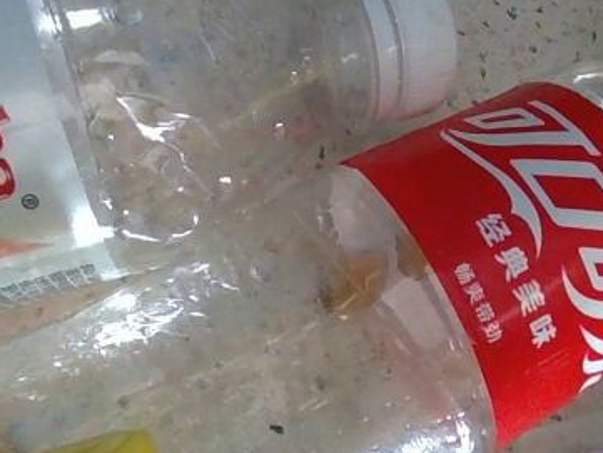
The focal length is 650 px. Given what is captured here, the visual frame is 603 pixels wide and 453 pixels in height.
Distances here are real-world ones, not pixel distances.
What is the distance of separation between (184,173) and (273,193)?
21 millimetres

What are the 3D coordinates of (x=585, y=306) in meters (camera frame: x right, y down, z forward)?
(0.049, 0.014, 0.107)

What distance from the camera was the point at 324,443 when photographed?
0.158 metres

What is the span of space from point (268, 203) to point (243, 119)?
21 mm

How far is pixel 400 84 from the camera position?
0.151 m

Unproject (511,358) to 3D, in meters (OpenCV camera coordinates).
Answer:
(0.035, 0.022, 0.105)

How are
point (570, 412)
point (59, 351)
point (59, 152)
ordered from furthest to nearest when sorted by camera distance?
1. point (570, 412)
2. point (59, 351)
3. point (59, 152)

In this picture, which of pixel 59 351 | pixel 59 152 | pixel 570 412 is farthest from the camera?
pixel 570 412

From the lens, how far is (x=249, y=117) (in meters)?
0.158

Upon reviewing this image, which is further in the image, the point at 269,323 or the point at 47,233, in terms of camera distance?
the point at 269,323

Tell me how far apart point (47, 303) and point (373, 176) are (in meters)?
0.079

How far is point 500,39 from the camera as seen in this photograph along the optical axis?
177 millimetres

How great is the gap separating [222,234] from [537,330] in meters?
0.079

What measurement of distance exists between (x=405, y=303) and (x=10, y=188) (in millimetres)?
63

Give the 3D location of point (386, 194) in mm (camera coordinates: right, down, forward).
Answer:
(15, -6, 115)

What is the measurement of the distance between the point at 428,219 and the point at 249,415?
0.073m

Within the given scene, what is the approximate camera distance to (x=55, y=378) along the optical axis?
0.485 ft

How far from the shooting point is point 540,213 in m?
0.109

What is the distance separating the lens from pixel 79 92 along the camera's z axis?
9.6 cm

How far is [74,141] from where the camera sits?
0.309 ft

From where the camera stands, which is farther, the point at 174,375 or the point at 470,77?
the point at 470,77

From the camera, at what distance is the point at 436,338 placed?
0.109m

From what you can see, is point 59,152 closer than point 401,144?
Yes
